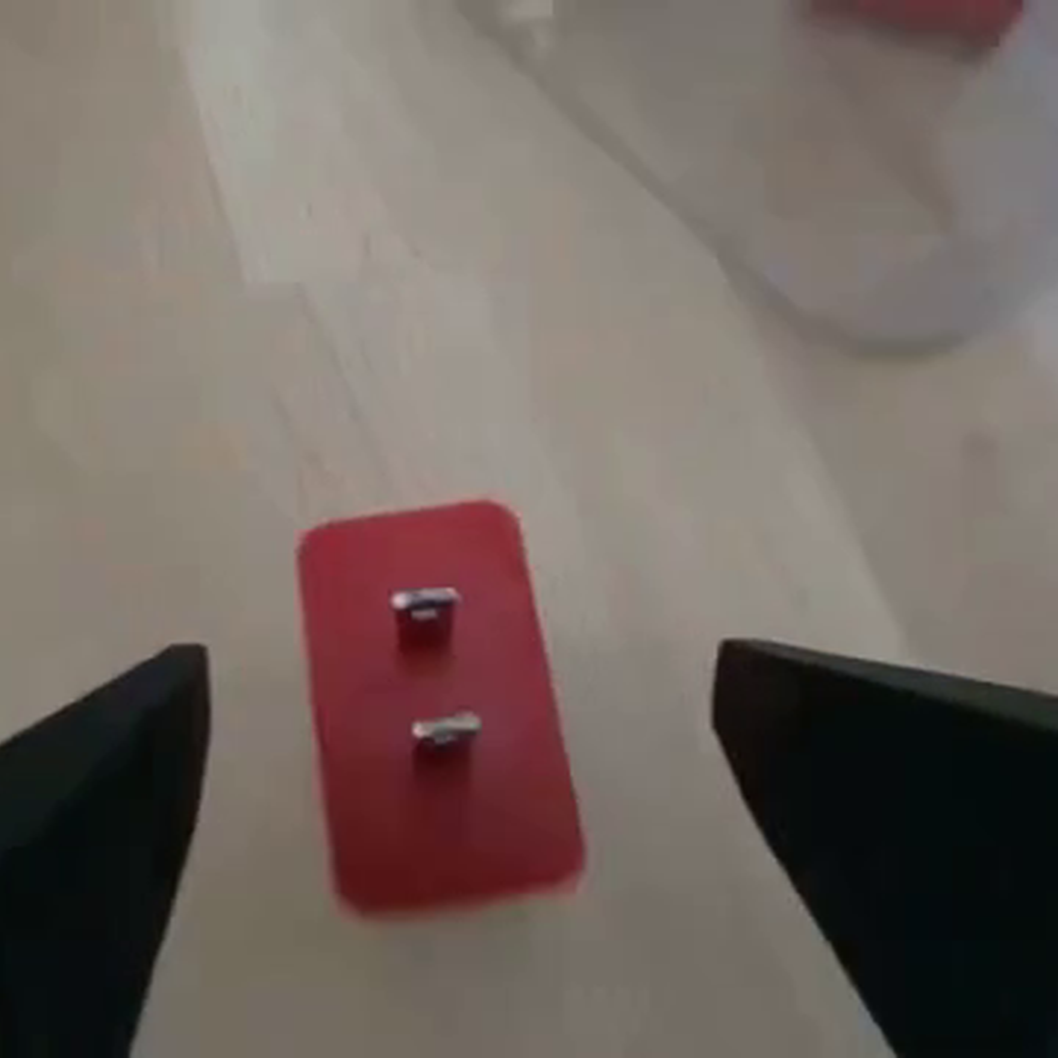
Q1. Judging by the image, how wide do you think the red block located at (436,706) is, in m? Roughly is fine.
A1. 0.03

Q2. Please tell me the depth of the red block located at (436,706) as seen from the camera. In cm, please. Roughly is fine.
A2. 11

